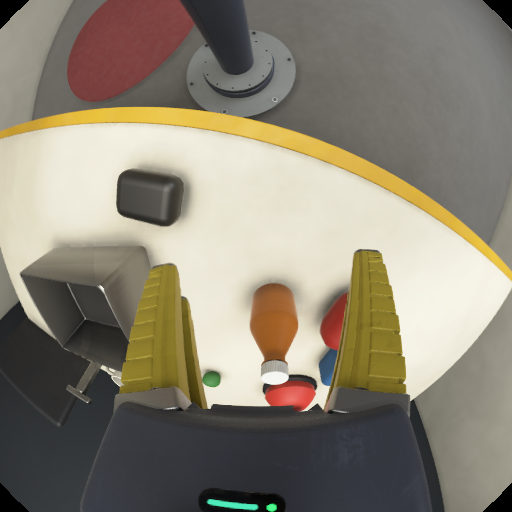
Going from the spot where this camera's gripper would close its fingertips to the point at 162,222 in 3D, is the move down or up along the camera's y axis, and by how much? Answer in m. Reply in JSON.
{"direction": "up", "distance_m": 0.061}

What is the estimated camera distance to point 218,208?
0.897 feet

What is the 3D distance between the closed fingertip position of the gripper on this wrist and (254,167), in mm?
166

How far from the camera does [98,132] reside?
21.8 centimetres

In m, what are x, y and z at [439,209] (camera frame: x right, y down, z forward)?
(0.307, -0.078, 0.242)

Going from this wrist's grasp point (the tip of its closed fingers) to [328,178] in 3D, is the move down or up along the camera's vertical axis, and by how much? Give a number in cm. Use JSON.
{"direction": "up", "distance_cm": 12.1}

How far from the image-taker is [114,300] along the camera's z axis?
0.220 m

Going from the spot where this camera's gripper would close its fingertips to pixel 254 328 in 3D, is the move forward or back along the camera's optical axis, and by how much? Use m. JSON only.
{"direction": "forward", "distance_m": 0.117}

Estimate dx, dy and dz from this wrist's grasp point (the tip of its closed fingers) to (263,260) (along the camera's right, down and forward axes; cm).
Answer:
(0.5, -1.2, 16.1)

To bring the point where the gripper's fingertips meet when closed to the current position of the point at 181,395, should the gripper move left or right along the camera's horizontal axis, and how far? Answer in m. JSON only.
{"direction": "left", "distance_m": 0.030}

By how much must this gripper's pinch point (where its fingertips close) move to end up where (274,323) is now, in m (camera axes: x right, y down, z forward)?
(0.017, 0.066, 0.104)

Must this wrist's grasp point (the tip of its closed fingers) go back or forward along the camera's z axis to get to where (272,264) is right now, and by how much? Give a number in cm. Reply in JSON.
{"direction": "forward", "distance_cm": 16.3}

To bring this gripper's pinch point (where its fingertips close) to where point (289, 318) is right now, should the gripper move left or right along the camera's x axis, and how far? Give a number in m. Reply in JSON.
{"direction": "right", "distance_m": 0.037}

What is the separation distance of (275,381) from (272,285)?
14.5cm

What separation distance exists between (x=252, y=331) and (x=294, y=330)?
5.7cm

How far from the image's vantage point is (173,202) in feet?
0.766

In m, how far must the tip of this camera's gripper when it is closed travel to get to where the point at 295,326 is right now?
0.147

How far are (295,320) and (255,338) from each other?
59mm

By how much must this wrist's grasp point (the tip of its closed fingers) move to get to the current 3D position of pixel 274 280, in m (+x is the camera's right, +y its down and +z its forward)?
(0.023, 0.020, 0.176)

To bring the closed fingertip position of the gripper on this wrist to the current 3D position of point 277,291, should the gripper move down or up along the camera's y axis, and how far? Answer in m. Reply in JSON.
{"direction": "down", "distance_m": 0.033}
